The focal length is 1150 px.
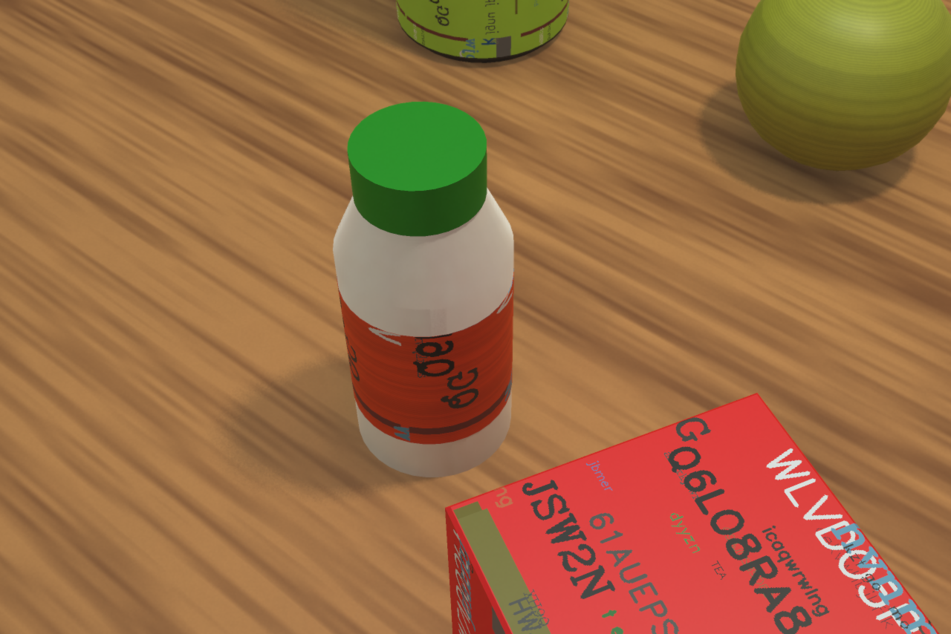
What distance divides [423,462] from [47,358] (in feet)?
0.39

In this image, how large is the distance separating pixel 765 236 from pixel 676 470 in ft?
0.56

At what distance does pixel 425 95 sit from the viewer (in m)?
0.41

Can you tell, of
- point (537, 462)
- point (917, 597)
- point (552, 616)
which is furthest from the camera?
point (537, 462)

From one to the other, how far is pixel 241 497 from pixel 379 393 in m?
0.05

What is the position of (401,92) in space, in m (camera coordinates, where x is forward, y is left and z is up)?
(0.415, 0.027, 0.081)

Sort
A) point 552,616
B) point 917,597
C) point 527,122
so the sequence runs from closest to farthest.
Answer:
1. point 552,616
2. point 917,597
3. point 527,122

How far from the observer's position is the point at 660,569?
0.20m

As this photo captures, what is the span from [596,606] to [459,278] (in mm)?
87

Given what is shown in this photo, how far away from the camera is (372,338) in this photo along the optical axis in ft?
0.88

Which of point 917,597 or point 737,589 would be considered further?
point 917,597

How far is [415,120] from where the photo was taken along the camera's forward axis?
25.2 centimetres

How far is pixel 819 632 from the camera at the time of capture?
18.9 centimetres

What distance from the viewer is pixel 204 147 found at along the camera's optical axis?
0.40m

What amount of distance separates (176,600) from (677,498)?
0.14 meters

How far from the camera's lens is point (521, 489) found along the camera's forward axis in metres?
0.21

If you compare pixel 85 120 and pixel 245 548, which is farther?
pixel 85 120

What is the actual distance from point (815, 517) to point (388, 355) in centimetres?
10.7

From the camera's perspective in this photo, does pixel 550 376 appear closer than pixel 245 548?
No

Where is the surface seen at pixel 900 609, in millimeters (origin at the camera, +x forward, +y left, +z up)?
(192, -71, -49)

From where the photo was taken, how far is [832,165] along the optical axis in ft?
1.20

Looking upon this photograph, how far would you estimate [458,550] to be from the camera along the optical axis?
0.680 feet

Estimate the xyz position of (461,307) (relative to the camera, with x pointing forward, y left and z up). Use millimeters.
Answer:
(257, 3, 2)
